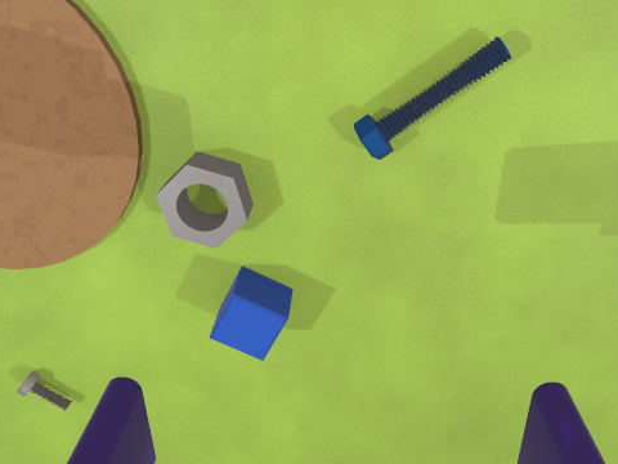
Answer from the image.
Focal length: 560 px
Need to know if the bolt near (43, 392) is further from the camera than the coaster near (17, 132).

Yes.

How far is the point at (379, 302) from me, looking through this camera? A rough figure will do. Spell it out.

Two hundred six millimetres.

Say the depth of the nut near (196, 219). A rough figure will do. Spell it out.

One hundred eighty-seven millimetres.

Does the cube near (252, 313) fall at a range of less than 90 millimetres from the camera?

No.

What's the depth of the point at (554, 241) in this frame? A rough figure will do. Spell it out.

One hundred ninety-one millimetres.

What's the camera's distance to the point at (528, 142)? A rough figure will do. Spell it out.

One hundred seventy-six millimetres.

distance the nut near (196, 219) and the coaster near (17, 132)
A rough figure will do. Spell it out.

Sixty-two millimetres.

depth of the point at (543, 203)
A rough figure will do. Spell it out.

One hundred eighty-five millimetres.

